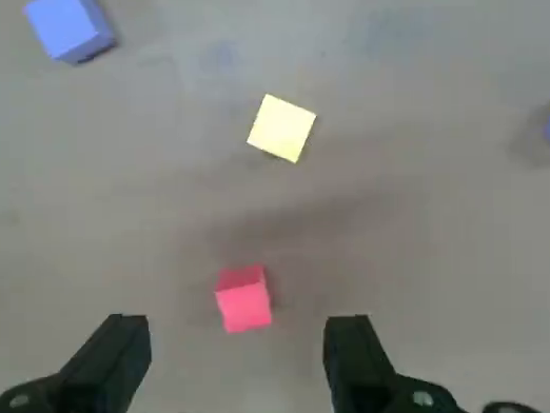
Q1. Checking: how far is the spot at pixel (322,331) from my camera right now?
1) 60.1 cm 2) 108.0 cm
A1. 1

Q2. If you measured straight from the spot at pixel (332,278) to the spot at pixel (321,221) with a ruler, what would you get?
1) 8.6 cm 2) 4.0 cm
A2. 1

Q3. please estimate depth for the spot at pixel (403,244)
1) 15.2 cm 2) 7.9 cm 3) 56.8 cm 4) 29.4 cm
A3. 3

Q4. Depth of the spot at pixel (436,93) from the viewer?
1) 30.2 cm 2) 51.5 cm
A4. 2

